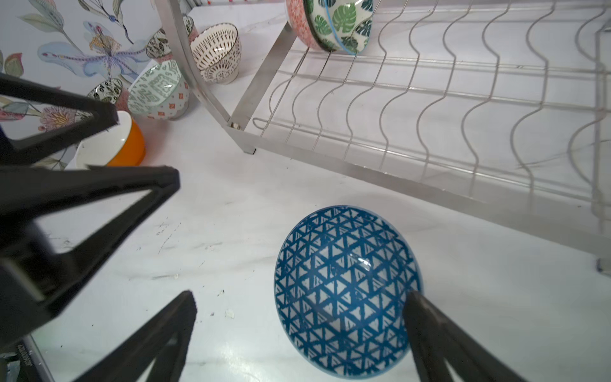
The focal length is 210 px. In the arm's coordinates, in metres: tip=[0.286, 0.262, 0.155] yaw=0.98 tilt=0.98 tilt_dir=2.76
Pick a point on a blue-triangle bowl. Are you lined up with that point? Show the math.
Blue-triangle bowl: pixel (344, 290)
Spot straight below the gripper: (336, 300)
Gap right in the image: about 0.009 m
Gap up in the image: about 0.008 m
Image right, in the arm's axes = (cos(yaw), sin(yaw)) = (cos(0.98), sin(0.98)) = (0.557, 0.830)
Image up, in the arm's axes = (-sin(yaw), cos(yaw)) = (-0.830, 0.557)
Move = gap right * image right + gap up * image up = 0.009 * (0.557, 0.830) + 0.008 * (-0.830, 0.557) = (-0.002, 0.012) m
Goal = tip + move = (0.286, 0.262) + (-0.002, 0.012) = (0.284, 0.274) m
Length of the move = sqrt((-0.002)^2 + 0.012^2) = 0.012 m
Lined up (within 0.02 m)? 0.012 < 0.02, so yes
